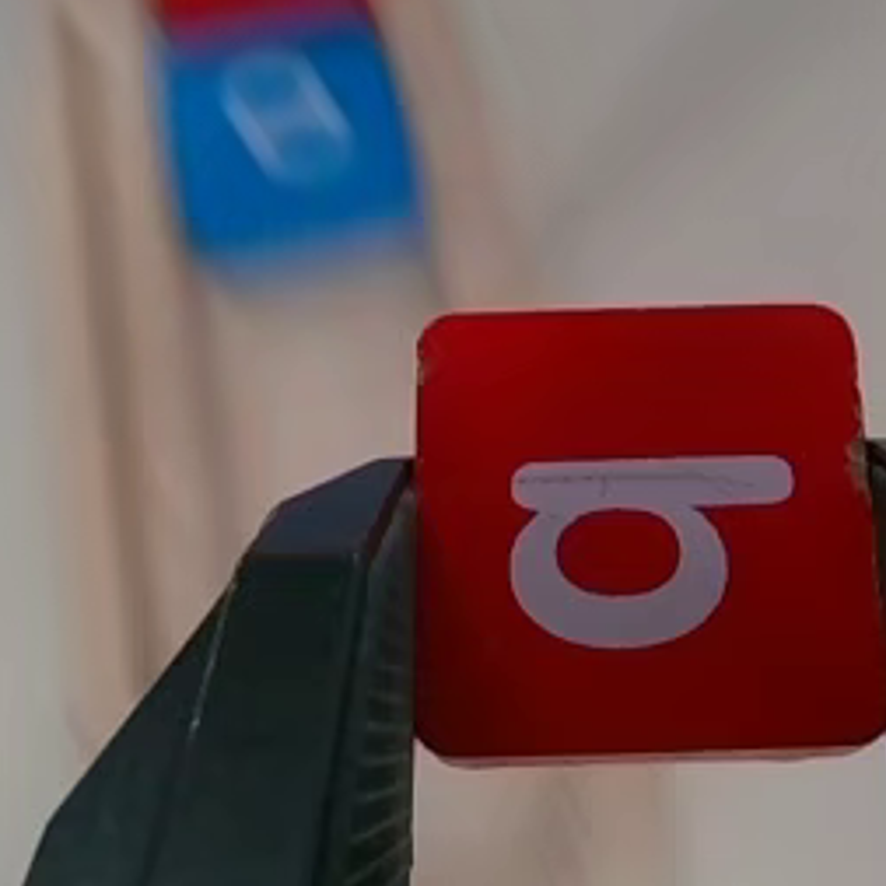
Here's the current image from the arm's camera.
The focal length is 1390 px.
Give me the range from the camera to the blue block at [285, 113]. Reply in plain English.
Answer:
The blue block at [285, 113] lies at roughly 209 millimeters from the camera.
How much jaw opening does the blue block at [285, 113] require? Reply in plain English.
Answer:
The blue block at [285, 113] has a width of 35 millimeters.
